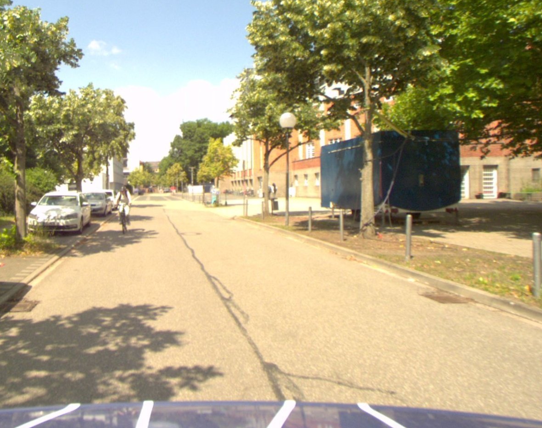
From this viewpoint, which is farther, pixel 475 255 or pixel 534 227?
pixel 534 227

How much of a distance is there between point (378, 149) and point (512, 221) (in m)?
5.04

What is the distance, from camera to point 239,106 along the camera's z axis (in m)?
20.1

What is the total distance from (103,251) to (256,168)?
44.8 metres

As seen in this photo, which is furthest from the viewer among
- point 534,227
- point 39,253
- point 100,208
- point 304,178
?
point 304,178

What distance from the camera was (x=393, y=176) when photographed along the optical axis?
47.6ft

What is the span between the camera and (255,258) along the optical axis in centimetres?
1008

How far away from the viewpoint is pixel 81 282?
23.3 ft

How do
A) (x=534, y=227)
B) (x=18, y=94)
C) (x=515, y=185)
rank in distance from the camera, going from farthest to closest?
(x=515, y=185)
(x=534, y=227)
(x=18, y=94)

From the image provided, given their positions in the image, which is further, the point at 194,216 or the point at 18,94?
the point at 194,216

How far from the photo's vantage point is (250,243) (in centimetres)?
1233

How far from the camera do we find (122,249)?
10.9 metres

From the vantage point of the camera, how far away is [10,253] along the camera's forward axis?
28.9 feet

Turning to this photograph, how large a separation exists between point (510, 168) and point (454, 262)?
1182 inches

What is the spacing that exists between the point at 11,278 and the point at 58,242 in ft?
17.2

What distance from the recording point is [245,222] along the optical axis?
63.8 ft

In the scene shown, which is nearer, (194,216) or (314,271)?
(314,271)

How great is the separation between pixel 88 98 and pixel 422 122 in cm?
1457

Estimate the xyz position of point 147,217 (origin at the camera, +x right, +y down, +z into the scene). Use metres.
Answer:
(-6.89, 0.26, 22.58)

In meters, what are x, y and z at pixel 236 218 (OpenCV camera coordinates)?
(-1.89, 0.22, 21.41)

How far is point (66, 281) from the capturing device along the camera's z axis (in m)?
7.09

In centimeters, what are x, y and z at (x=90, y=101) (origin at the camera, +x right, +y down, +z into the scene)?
(-803, -507, 1724)

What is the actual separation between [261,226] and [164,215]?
30.6 feet
